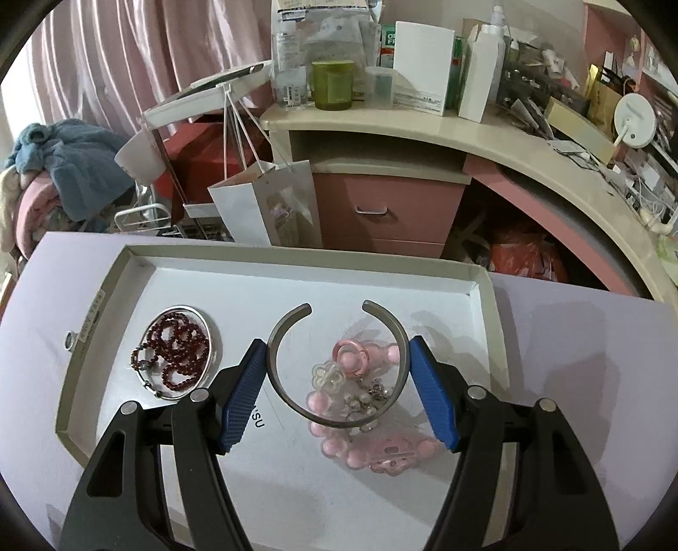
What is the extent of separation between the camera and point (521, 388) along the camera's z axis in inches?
5.06

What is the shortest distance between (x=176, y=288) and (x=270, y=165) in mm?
341

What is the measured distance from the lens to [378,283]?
0.173 metres

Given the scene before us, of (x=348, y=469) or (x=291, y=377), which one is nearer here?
(x=348, y=469)

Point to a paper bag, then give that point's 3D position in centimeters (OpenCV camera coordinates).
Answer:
[271,204], at (-12.0, -12.9, 44.9)

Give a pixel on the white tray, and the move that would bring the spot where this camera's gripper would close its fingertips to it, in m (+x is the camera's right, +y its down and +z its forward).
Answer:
(297, 254), offset (-0.028, -0.050, 0.042)

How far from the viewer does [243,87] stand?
0.340 m

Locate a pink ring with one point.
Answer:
[354, 354]

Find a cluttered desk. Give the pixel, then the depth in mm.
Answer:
(424, 123), 386 mm

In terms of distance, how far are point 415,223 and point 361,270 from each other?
17.42 inches

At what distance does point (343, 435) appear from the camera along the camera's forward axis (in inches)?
4.65

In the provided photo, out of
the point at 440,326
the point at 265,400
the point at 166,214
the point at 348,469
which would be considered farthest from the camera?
the point at 166,214

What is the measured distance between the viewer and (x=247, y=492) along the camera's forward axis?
0.102 m

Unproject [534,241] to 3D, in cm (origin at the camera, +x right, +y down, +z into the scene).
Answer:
(56.5, -9.9, 59.3)

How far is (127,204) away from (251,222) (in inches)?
31.38

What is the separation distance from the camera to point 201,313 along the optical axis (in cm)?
16.8

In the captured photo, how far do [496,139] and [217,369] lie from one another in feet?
1.743

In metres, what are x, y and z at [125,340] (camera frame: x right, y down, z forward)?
(-0.173, 0.052, 0.155)

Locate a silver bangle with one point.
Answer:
(180, 352)

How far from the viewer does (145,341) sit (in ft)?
0.503

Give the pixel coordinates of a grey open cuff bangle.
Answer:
(335,421)

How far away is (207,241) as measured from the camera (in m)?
0.182
